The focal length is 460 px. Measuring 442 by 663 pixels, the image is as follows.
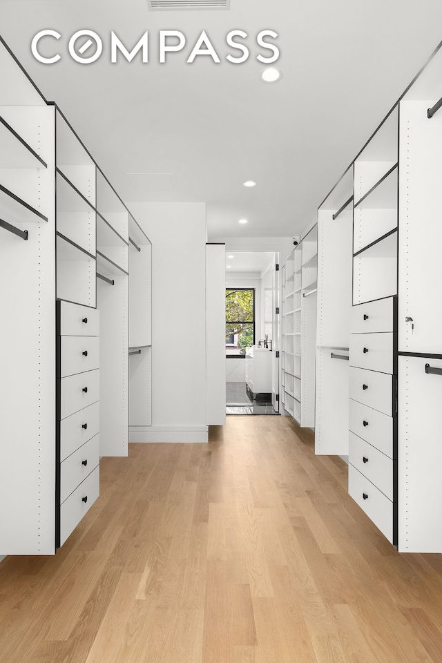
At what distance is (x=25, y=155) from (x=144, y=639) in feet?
6.38

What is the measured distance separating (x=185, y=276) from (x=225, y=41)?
2852 millimetres

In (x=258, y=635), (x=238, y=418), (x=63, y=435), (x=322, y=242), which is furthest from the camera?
(x=238, y=418)

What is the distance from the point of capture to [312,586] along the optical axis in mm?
1969

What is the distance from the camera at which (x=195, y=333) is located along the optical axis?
5031 mm

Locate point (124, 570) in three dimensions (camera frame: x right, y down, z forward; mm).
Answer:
(-445, 1106, 2121)

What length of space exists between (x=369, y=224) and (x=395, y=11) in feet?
3.57

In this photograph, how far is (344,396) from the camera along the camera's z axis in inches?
153

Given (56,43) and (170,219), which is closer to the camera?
(56,43)

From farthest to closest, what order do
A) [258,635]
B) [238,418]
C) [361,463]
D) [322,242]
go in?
1. [238,418]
2. [322,242]
3. [361,463]
4. [258,635]

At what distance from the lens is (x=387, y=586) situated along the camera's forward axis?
197 cm

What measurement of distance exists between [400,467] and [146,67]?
2.46m

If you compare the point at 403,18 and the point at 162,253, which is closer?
the point at 403,18

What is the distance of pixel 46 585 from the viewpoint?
198cm

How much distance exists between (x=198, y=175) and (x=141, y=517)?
297 centimetres

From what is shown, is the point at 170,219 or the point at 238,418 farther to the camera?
the point at 238,418

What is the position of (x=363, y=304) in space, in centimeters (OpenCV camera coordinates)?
(78, -15, 251)

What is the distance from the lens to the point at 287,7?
6.86ft

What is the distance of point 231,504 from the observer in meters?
2.98

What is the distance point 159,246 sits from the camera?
5.04 m

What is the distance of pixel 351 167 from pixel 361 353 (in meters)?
1.22

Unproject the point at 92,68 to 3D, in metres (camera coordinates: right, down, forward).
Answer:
(-0.72, -1.48, 2.58)

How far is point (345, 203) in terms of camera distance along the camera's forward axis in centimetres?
343
